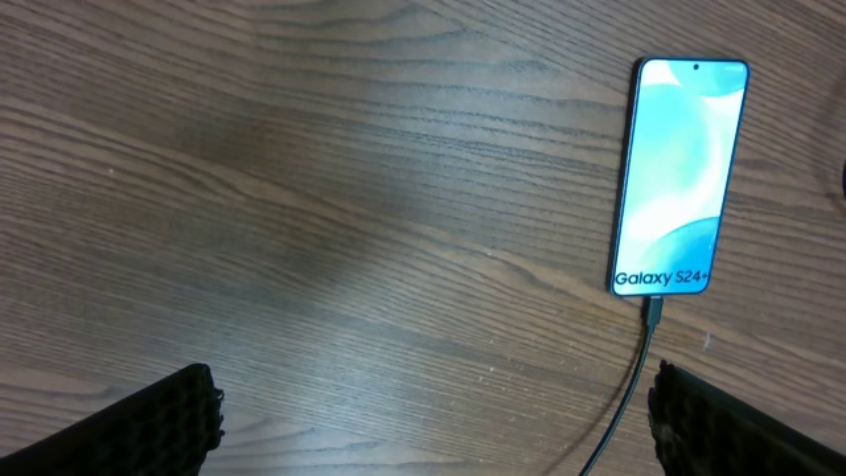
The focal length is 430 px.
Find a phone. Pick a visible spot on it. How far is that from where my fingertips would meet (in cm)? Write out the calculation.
Where the fingertips would meet: at (419, 390), depth: about 9.5 cm
Phone: at (689, 91), depth: about 26.9 cm
Ahead = object depth - fingertip depth = 26.9 - 9.5 = 17.4 cm
Right of the fingertips: about 16.9 cm
Down from the fingertips: about -12.7 cm
Straight-line distance = sqrt(ahead^2 + right^2 + down^2) = sqrt(17.4^2 + 16.9^2 + (-12.7)^2) = 27.4 cm
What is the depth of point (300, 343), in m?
0.288
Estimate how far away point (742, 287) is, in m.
0.322
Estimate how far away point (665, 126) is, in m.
0.274
